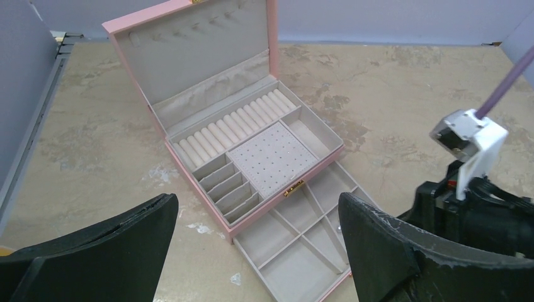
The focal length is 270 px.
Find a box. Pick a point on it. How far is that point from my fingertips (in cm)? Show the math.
Where the fingertips would meet: at (256, 199), depth ~ 14.8 cm
Box: at (254, 149), depth ~ 42.1 cm
Forward = object depth - fingertip depth = 42.1 - 14.8 = 27.3 cm
Right of the fingertips ~ -1.8 cm
Down from the fingertips ~ -3.1 cm
Total distance = sqrt(forward**2 + right**2 + down**2) = sqrt(27.3**2 + (-1.8)**2 + (-3.1)**2) = 27.5 cm
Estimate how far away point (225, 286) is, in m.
0.39
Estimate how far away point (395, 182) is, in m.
0.50
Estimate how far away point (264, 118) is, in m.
0.46
